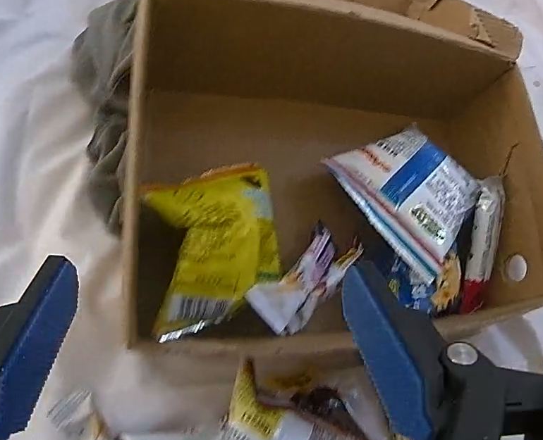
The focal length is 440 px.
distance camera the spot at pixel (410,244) Approximately 26.7 centimetres.
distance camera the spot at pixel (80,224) Approximately 26.7 centimetres.
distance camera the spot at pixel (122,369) Approximately 23.1 centimetres.
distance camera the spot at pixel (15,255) Approximately 24.4 centimetres.
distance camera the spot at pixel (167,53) Approximately 25.2 centimetres.
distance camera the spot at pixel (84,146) Approximately 29.4 centimetres.
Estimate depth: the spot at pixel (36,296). Approximately 8.8 centimetres.
